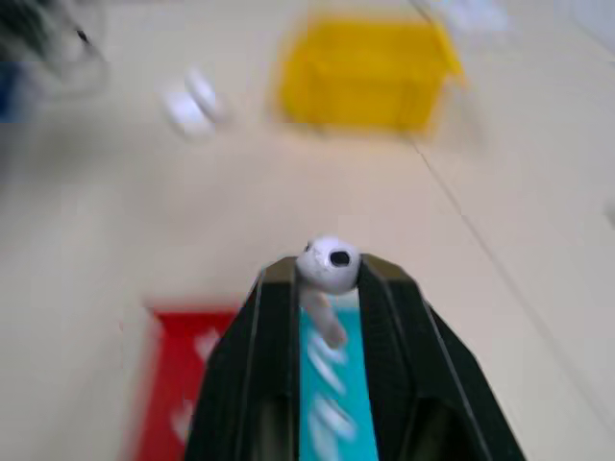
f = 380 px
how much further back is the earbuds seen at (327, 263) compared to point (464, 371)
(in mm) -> 33 mm
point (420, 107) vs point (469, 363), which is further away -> Point (420, 107)
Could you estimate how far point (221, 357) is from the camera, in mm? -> 63 mm
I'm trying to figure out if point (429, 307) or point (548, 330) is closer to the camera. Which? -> Point (429, 307)
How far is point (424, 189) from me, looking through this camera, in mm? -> 342 mm
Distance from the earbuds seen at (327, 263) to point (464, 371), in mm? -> 41 mm
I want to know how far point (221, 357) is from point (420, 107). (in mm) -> 368 mm
